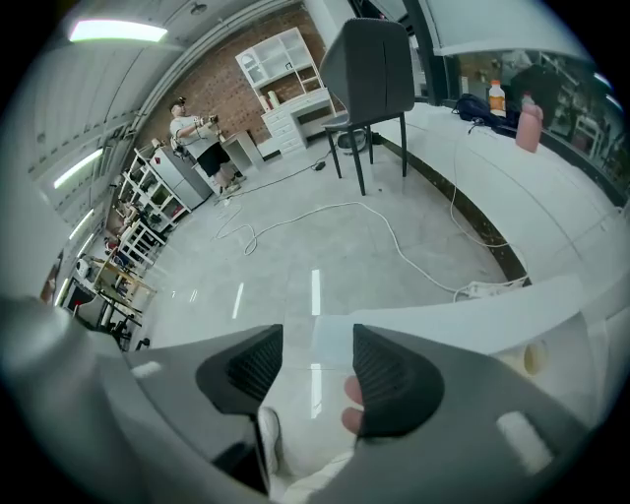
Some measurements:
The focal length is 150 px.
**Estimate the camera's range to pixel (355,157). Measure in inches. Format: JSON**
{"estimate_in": 26.2}

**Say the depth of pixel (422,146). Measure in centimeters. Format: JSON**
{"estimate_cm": 64.0}

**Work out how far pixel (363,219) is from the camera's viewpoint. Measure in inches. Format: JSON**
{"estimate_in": 28.6}

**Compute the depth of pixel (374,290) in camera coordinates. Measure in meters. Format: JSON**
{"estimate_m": 0.493}

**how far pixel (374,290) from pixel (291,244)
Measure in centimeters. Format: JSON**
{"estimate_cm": 49.5}

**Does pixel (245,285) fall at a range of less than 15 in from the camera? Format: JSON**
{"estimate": false}

